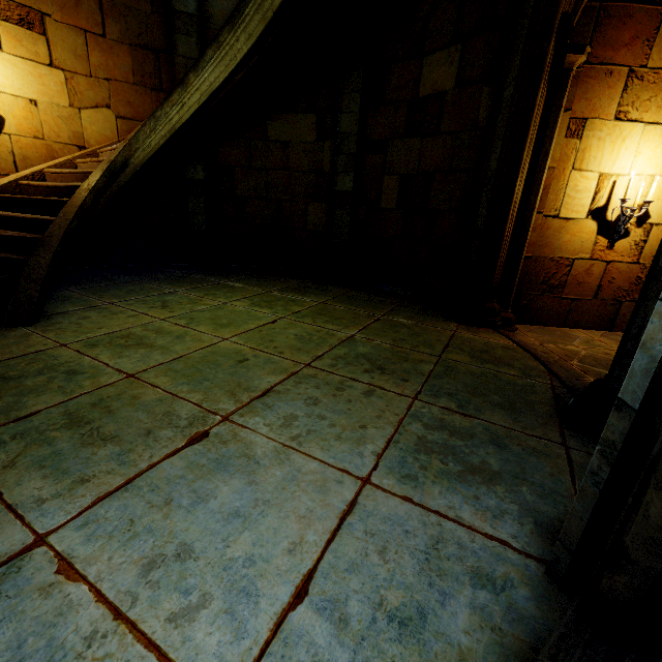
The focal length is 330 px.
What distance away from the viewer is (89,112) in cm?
626

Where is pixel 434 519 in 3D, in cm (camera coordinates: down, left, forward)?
(100, -55, 175)

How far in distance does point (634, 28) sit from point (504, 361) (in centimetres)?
466

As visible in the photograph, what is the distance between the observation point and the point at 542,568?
154 centimetres

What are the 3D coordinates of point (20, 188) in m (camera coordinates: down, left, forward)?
(-2.36, 5.15, 5.49)

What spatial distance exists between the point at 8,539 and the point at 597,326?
24.0ft

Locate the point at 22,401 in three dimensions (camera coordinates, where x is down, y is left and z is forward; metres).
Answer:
(0.52, 2.28, 2.44)

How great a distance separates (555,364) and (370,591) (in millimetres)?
3495

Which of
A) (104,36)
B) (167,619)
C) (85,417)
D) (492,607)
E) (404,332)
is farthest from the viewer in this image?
(104,36)

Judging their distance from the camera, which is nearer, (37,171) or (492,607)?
(492,607)

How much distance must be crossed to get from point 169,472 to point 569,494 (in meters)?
2.37

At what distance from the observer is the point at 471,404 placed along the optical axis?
2883 mm

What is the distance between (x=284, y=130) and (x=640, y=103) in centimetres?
616

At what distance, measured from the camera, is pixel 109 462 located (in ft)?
6.40

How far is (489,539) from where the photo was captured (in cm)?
166

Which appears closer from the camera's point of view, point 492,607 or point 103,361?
point 492,607

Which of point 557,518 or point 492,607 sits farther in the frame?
point 557,518

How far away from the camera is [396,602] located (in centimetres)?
136

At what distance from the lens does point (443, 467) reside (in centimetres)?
213

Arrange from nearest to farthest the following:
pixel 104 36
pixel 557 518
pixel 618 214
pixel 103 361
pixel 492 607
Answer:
pixel 492 607
pixel 557 518
pixel 103 361
pixel 618 214
pixel 104 36

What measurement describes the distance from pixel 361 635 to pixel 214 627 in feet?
1.80

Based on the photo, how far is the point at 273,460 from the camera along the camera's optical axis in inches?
81.4

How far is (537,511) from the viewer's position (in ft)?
6.07
